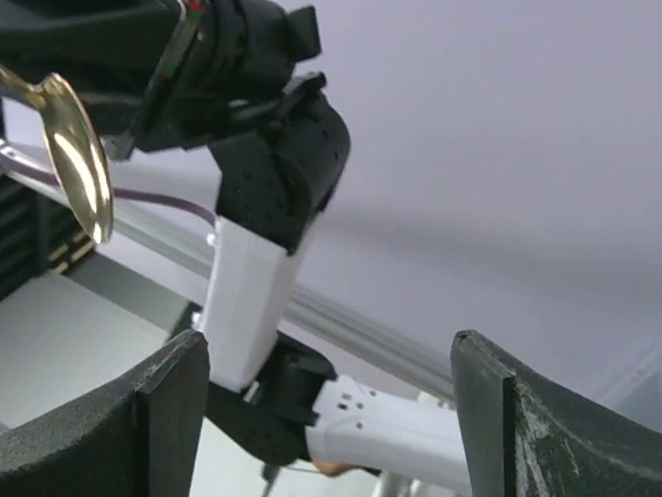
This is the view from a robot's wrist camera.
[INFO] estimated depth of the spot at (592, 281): 678 mm
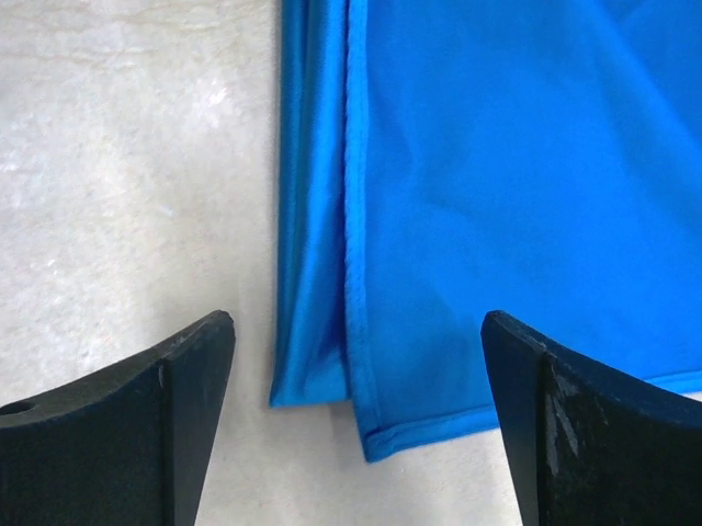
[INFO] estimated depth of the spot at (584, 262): 179 mm
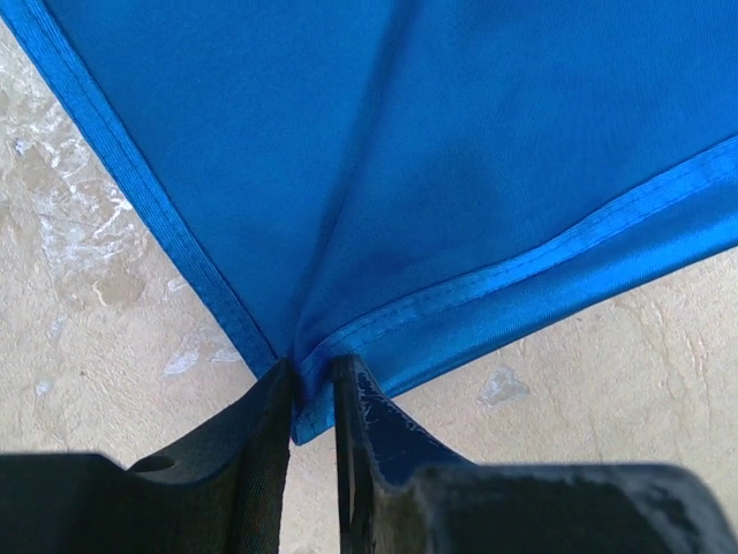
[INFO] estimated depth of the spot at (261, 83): 117 mm
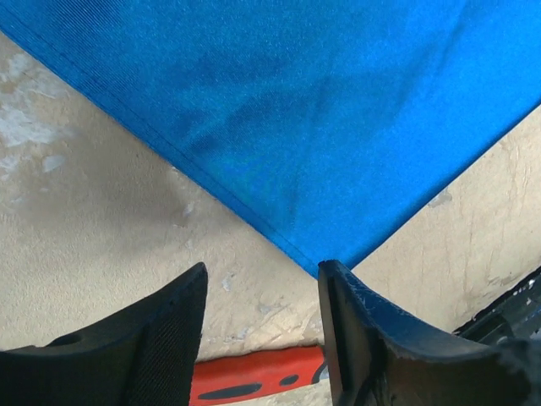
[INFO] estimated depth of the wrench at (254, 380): 227 mm
